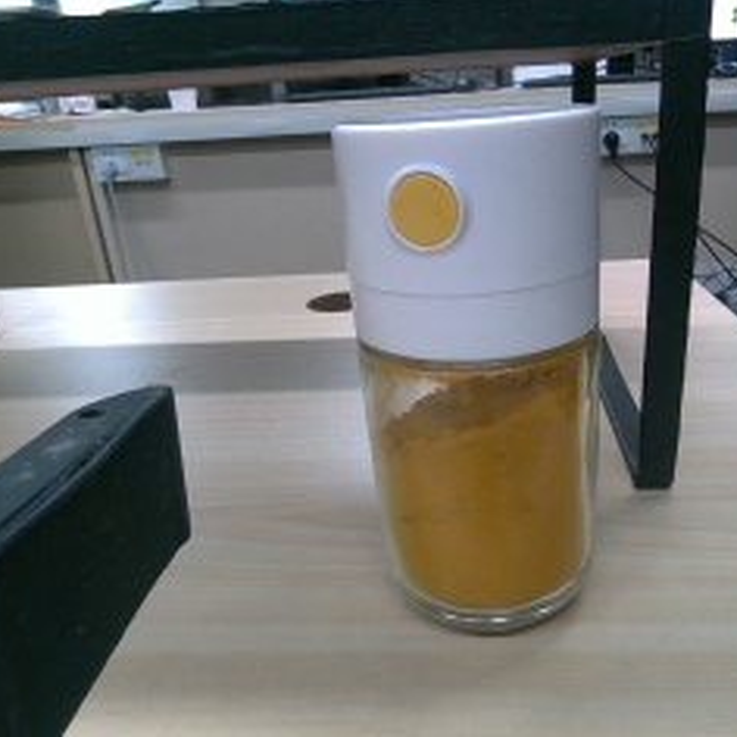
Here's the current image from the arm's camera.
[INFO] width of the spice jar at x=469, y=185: 5 centimeters
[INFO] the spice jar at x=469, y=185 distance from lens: 12 centimeters
